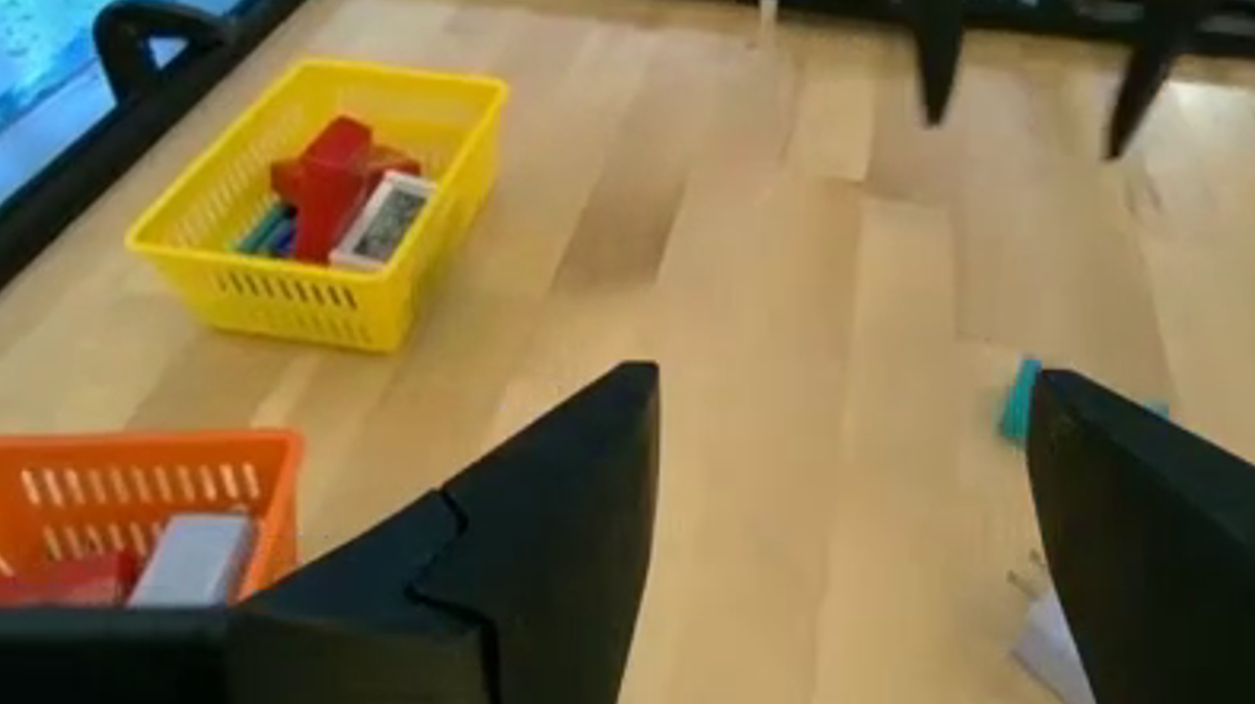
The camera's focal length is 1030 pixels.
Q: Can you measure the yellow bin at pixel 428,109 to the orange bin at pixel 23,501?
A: 252 mm.
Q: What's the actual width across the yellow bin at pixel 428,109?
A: 124 mm.
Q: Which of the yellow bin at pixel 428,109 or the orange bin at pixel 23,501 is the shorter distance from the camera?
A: The orange bin.
